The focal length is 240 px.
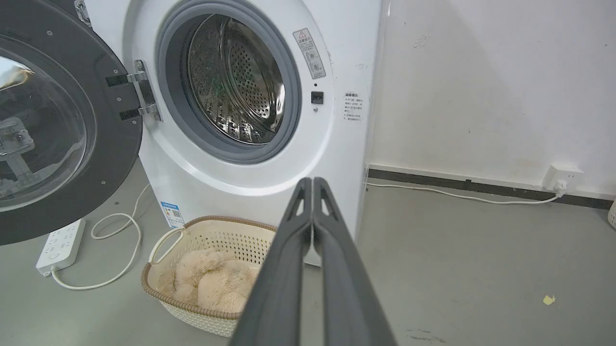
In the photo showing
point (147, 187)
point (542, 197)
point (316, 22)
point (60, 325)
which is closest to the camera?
point (316, 22)

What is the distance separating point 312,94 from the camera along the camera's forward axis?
427 mm

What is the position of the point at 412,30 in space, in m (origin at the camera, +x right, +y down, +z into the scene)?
(0.343, -0.452, 0.760)

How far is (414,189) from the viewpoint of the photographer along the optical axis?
998 millimetres

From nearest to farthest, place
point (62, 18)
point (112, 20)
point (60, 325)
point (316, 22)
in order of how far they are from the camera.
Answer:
point (316, 22) < point (62, 18) < point (112, 20) < point (60, 325)

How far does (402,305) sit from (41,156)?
0.85 m

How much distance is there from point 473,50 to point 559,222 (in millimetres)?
667

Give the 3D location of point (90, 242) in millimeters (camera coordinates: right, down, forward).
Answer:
(-737, 249, 779)

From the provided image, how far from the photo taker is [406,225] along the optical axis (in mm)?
819

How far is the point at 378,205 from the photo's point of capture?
3.011 ft

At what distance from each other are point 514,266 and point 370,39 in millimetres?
752

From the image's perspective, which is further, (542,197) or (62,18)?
(542,197)

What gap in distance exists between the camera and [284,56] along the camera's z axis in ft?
1.34

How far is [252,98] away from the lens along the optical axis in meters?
0.78

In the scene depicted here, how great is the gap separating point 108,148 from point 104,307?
0.42m

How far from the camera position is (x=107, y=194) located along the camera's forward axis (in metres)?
0.53

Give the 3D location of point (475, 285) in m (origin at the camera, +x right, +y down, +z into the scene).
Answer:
(0.449, 0.309, 0.612)

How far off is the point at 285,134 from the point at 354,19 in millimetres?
234

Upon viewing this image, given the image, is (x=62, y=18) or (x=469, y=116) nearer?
(x=62, y=18)

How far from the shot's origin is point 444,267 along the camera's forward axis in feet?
2.19

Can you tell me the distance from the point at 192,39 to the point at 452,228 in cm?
93.9

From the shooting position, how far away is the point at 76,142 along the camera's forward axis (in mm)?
464
